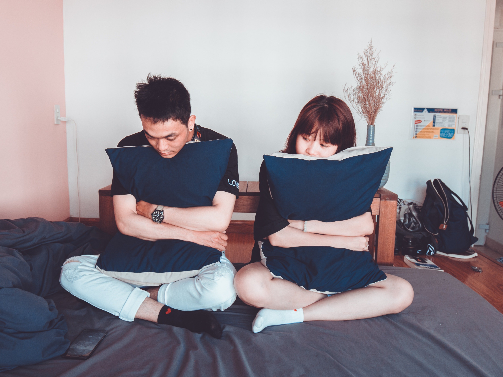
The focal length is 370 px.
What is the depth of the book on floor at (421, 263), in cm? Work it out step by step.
Opposite edges: (405, 262), (442, 269)
Actual size ≈ 25.7 cm
Size in pixels = sqrt((442 - 405)^2 + (269 - 262)^2) = 38 px
Depth = focal length * actual size / size in pixels = 370 * 25.7 / 38 = 250.2 cm
